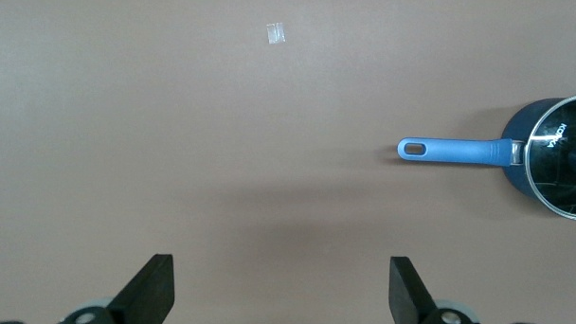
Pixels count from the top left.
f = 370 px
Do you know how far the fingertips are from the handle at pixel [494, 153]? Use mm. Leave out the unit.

409

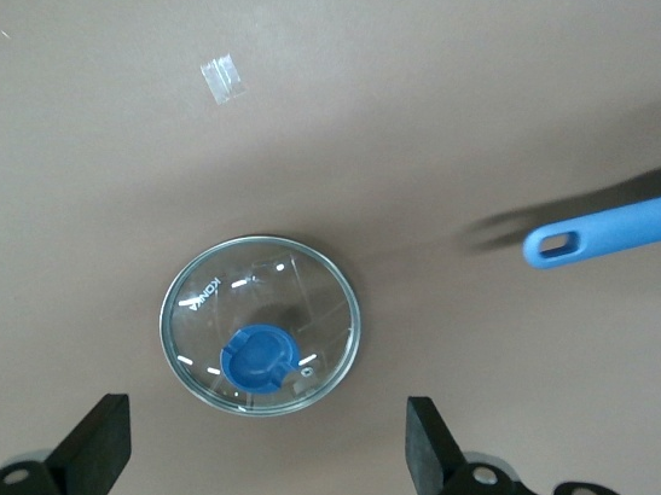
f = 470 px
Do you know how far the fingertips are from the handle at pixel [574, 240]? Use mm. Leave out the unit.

249

